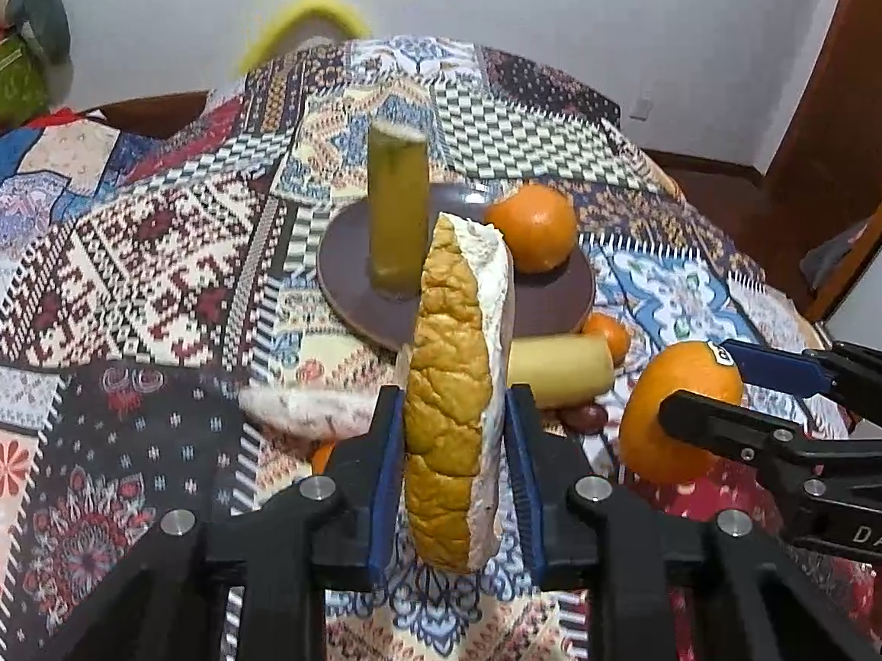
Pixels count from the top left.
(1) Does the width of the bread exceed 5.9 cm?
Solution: No
